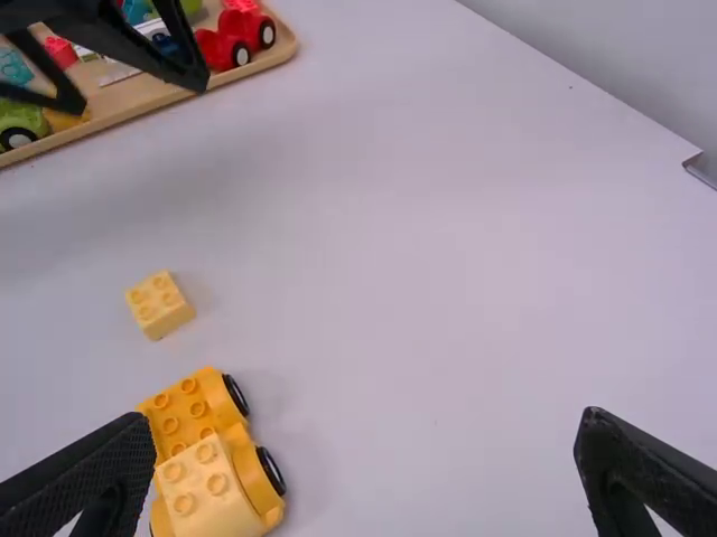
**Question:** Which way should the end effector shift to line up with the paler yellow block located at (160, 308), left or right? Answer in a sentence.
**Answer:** For alignment with the paler yellow block located at (160, 308), the direction of travel is left.

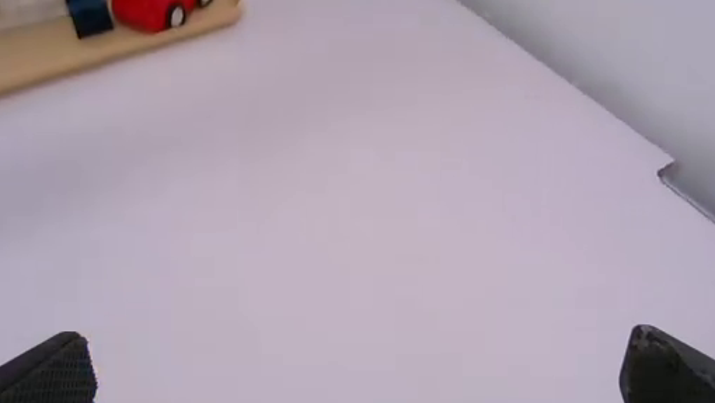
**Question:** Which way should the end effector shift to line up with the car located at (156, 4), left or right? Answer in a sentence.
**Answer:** For alignment with the car located at (156, 4), the direction of travel is left.

